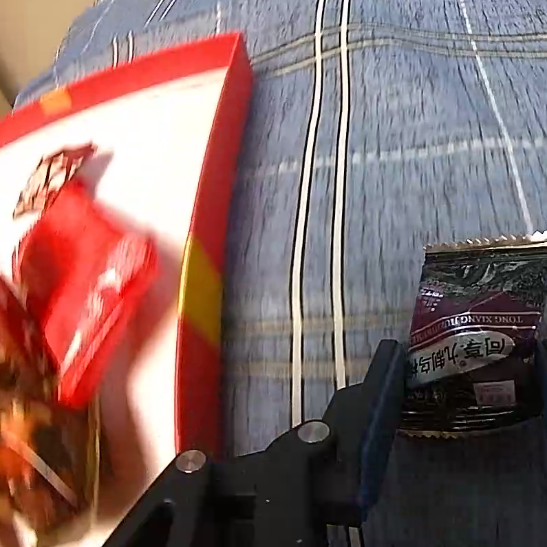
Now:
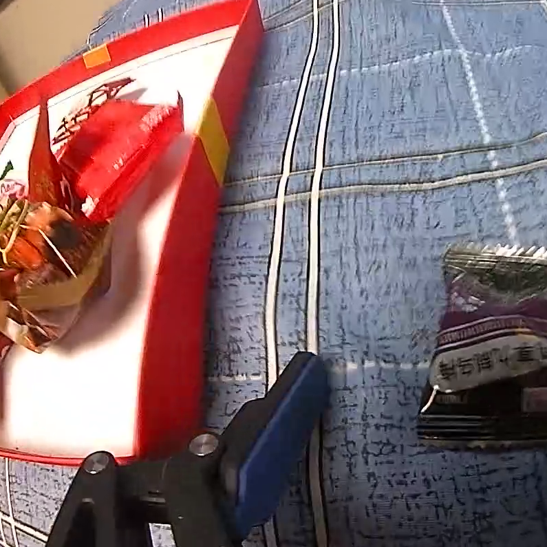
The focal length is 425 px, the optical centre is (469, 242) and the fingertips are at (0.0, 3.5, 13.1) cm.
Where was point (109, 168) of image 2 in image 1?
[77, 335]
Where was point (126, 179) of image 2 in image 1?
[102, 350]
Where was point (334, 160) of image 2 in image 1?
[357, 310]
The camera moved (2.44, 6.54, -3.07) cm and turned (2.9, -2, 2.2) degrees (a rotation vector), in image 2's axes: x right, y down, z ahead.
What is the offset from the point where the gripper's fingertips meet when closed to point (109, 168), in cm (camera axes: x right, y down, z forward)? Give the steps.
In image 1: (77, 335)
Lens distortion: too large to triangulate
Estimated depth ≈ 12.0 cm
Right of the camera ≈ -14.1 cm
Down from the camera ≈ -2.9 cm
Offset = (right, down, depth) - fingertips = (-14.1, -2.9, 12.0) - (0.0, 3.5, 13.1) = (-14.1, -6.4, -1.1) cm
If I closed now, would that point be between the fingertips? no
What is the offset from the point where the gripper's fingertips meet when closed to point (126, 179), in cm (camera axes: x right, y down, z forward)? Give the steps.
In image 1: (102, 350)
Lens distortion: too large to triangulate
Estimated depth ≈ 12.4 cm
Right of the camera ≈ -13.3 cm
Down from the camera ≈ -2.4 cm
Offset = (right, down, depth) - fingertips = (-13.3, -2.4, 12.4) - (0.0, 3.5, 13.1) = (-13.3, -5.9, -0.7) cm
If I closed now, would that point be between the fingertips? no
